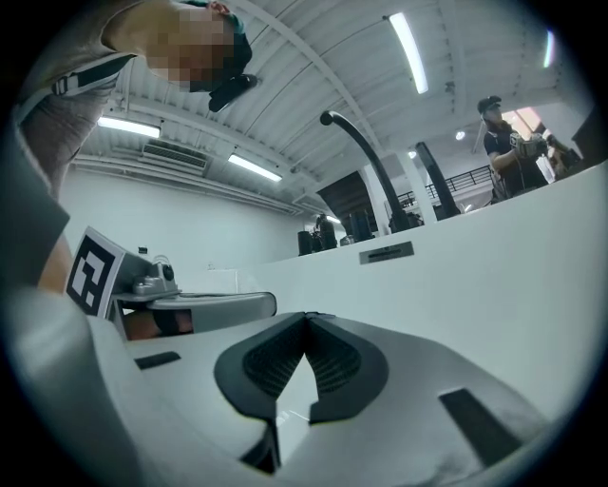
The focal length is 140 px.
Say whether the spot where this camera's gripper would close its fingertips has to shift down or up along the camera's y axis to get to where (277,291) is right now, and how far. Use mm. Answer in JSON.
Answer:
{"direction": "down", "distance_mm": 121}

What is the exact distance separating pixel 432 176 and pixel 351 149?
312.9cm

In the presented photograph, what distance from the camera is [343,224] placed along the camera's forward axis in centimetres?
462.3

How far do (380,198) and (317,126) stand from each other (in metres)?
2.39

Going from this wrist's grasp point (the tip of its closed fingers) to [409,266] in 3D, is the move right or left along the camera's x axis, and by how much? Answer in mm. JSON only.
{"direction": "right", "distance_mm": 197}

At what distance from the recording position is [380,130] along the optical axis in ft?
7.16

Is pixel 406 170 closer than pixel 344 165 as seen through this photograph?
Yes

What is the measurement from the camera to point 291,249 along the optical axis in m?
4.46

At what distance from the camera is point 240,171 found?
115.46 inches

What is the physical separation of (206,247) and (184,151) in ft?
6.42

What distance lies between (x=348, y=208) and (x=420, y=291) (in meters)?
4.23

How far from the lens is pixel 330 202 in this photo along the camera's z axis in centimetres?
414.0

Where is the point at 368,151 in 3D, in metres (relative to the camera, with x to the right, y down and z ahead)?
(0.164, -0.236, 0.324)

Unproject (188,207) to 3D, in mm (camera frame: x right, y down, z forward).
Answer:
(-2521, -729, 2556)

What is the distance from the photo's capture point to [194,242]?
2.55 m

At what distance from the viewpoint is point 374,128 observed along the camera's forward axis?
214.8 centimetres

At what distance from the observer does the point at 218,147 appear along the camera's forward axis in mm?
2170

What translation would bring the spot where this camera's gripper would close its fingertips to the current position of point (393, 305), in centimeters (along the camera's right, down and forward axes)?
(17.6, 7.0, 13.0)

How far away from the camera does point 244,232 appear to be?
3449 millimetres

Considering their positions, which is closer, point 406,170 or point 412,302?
point 412,302

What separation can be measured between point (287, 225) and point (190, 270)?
2.98 m

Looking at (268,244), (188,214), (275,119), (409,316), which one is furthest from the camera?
(268,244)

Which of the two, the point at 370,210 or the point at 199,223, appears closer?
the point at 199,223

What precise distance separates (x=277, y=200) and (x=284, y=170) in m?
1.18

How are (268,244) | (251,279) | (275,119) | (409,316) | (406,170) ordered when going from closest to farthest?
(409,316)
(251,279)
(275,119)
(406,170)
(268,244)

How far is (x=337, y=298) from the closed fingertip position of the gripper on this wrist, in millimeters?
247

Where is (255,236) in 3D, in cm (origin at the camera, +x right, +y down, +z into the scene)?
(-132.0, -13.7, 364.1)
